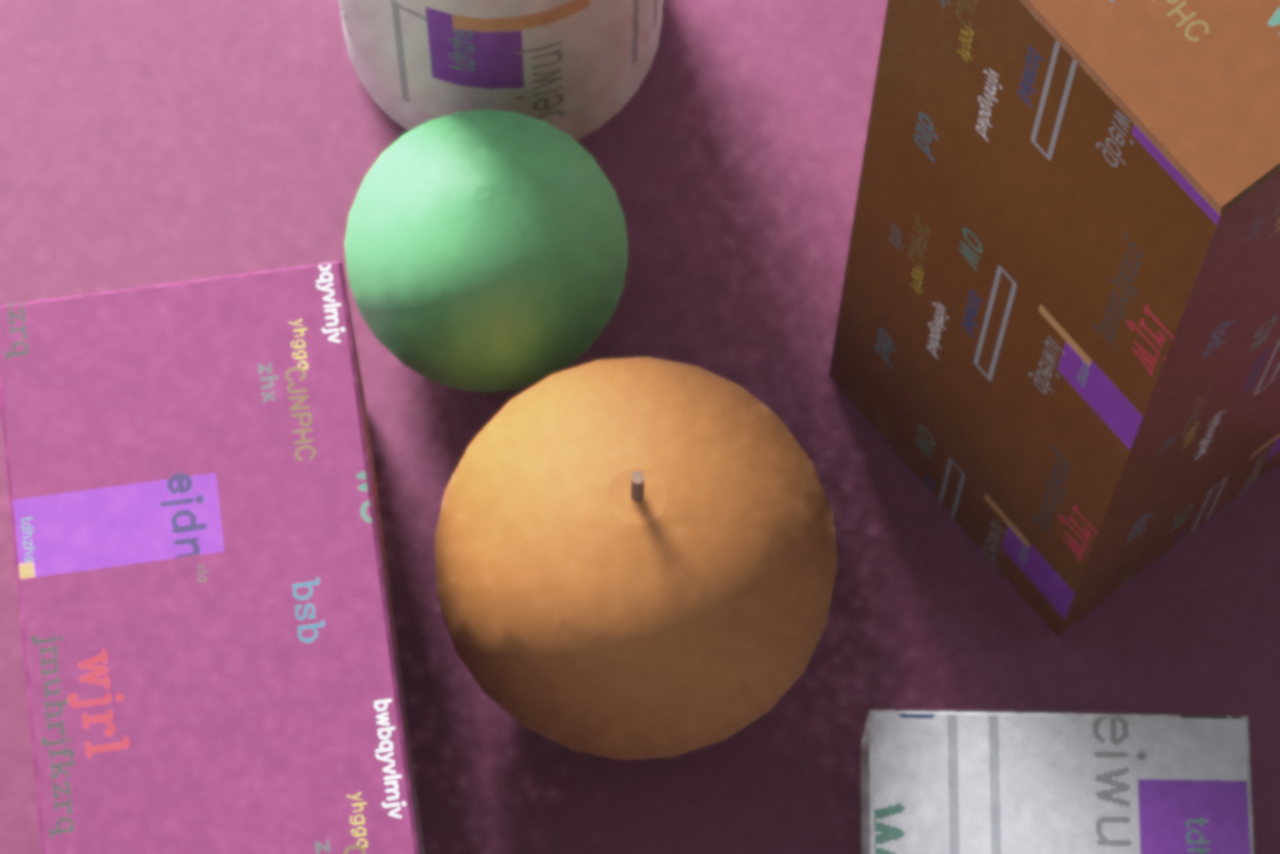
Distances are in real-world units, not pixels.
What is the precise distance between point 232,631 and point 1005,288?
151 millimetres

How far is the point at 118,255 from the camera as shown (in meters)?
0.766

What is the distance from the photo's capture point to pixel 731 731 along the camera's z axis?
695 millimetres

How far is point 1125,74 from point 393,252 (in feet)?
0.669

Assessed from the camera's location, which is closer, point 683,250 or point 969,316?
point 969,316

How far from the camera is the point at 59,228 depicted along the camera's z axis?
2.520ft

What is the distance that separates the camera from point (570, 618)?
2.200ft

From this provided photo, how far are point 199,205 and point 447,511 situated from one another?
114 mm

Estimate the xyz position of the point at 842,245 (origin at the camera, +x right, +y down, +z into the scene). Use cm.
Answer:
(4.3, -3.8, 76.8)

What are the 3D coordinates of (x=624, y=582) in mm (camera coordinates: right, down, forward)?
(-3, 28, 668)

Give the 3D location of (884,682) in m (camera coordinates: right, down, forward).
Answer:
(0.049, 0.051, 0.734)

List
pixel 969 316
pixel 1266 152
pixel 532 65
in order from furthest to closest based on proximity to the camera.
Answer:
pixel 532 65 > pixel 969 316 > pixel 1266 152

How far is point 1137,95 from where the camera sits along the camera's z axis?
550 mm

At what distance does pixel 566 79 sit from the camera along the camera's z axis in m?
0.747

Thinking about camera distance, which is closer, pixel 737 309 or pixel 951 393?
pixel 951 393

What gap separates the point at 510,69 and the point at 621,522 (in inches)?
4.46

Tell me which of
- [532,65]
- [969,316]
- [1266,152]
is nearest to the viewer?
[1266,152]

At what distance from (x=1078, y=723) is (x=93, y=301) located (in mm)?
204

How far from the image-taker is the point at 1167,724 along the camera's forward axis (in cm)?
70.5

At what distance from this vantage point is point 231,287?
2.234 feet

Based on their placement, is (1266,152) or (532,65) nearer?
(1266,152)

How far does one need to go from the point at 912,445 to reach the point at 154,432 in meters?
0.159

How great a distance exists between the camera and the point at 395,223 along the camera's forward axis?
0.714 metres
